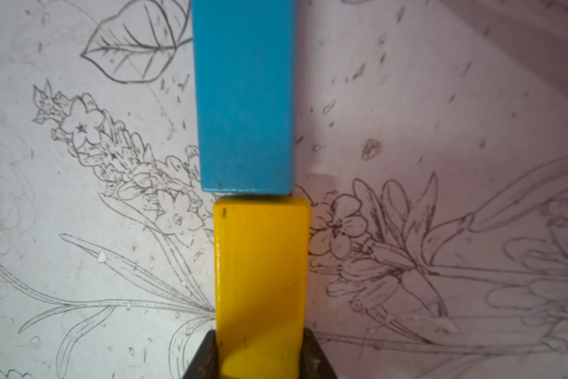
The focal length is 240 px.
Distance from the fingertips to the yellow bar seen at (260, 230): 5 centimeters.
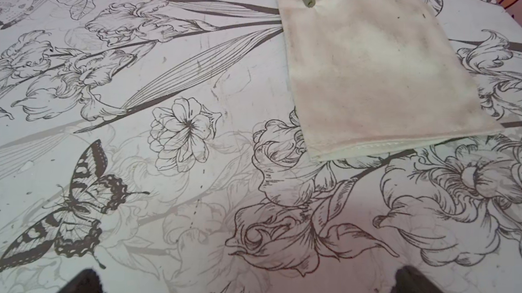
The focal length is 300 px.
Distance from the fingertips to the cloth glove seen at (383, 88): 18 centimeters.
